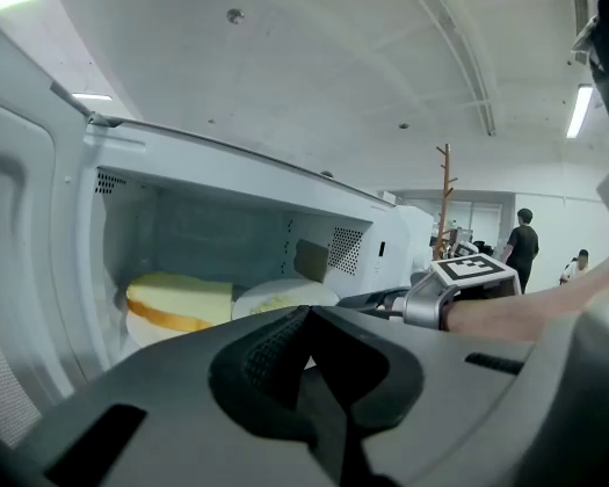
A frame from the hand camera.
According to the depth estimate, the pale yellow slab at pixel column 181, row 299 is 7.4 inches from the camera.
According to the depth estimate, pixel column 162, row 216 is 11.1 inches from the camera.
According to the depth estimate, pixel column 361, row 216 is 8.0 inches from the camera.
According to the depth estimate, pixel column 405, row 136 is 127.6 inches from the camera.
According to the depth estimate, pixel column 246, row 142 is 169.7 inches from the camera.
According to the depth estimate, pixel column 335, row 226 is 11.2 inches from the camera.
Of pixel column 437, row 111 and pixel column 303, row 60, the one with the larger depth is pixel column 437, row 111.
